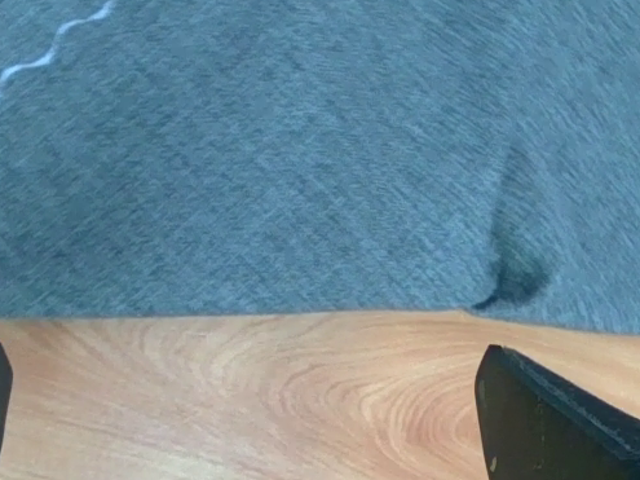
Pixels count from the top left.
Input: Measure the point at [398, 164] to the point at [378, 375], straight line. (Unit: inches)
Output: 3.0 inches.
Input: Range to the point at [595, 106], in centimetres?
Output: 34.2 centimetres.
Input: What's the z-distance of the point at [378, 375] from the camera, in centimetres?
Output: 30.0 centimetres.
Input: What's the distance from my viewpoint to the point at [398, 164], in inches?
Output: 11.9 inches.
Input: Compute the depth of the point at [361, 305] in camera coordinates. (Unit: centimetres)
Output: 29.6 centimetres.
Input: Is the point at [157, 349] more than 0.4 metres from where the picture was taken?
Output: Nope.
